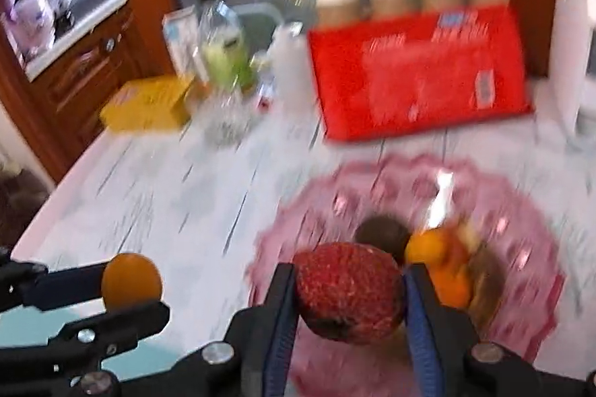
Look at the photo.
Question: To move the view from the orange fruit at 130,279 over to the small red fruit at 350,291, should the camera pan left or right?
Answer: right

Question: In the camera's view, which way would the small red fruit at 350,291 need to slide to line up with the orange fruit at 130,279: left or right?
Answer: left

